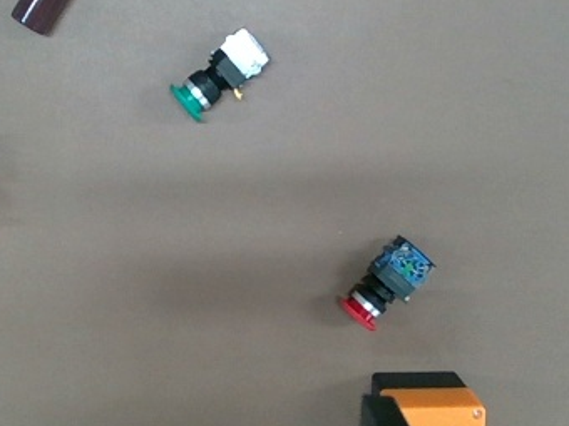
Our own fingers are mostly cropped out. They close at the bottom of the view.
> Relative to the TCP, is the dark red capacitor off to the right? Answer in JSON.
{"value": false}
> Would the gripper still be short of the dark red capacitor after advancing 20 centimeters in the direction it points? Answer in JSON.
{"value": true}
